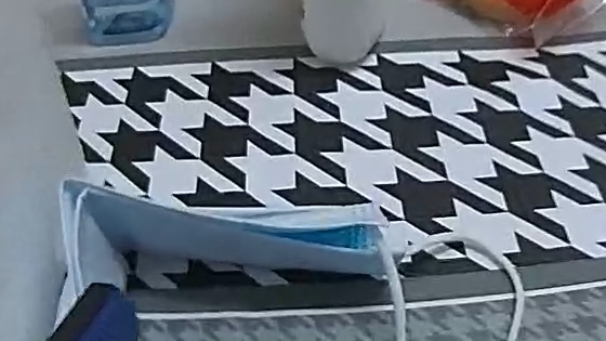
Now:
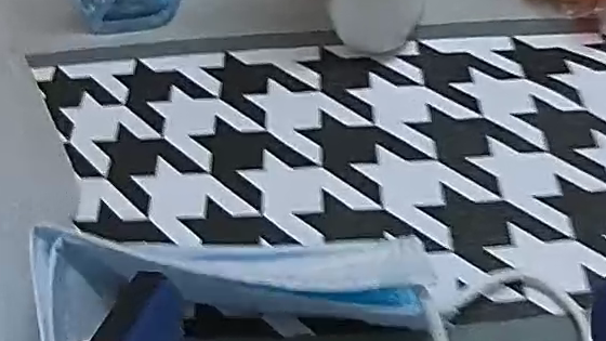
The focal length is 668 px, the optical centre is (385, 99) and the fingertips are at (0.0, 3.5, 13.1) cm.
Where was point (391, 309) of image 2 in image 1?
[358, 250]
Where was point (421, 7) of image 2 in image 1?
[381, 26]
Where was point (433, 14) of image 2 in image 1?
[392, 32]
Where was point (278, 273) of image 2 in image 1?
[265, 223]
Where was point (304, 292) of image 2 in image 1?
[282, 234]
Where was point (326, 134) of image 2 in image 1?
[299, 128]
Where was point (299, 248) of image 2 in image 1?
[280, 210]
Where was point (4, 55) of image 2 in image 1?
[38, 48]
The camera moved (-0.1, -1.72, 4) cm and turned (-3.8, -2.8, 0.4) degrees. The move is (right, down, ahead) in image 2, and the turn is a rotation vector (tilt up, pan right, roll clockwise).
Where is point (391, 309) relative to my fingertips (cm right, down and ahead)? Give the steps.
Match in image 1: (358, 250)
Lens distortion: small
Corrected for the turn = (358, 250) rotated by (3.8, 2.8, -0.4) degrees = (392, 204)
Shift in y = 204 − 309 = -105 px
Pixels from centre = 204 − 99 = 105 px
Depth = (focal length × move down − pixels from centre × move ahead) ÷ shift = (668 × (-1.72) − 105 × 4) ÷ (-105) = (-1148.96 − 420) ÷ (-105) = -1568.96 ÷ (-105) = 14.9 cm
Right of the camera ≈ 0.1 cm
Down from the camera ≈ 4.9 cm
From the fingertips = (right, down, depth) − fingertips = (0.1, 4.9, 14.9) − (0.0, 3.5, 13.1) = (0.1, 1.4, 1.8) cm
Between the fingers? no
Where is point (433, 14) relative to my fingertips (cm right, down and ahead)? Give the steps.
Match in image 1: (392, 32)
Lens distortion: small
Corrected for the turn = (392, 32) rotated by (3.8, 2.8, -0.4) degrees = (424, -13)
Shift in y = -13 − 14 = -27 px
Pixels from centre = -13 − 99 = -112 px
Depth = (focal length × move down − pixels from centre × move ahead) ÷ shift = (668 × (-1.72) − (-112) × 4) ÷ (-27) = (-1148.96 − (-448)) ÷ (-27) = -700.96 ÷ (-27) = 26.0 cm
Right of the camera = (x − centre x) × depth ÷ focal length = (433 − 385) × 26.0 ÷ 668 = 1.9 cm
Down from the camera = (y − centre y) × depth ÷ focal length = (14 − 99) × 26.0 ÷ 668 = -3.3 cm
From the fingertips = (right, down, depth) − fingertips = (1.9, -3.3, 26.0) − (0.0, 3.5, 13.1) = (1.9, -6.8, 12.9) cm
Between the fingers? no
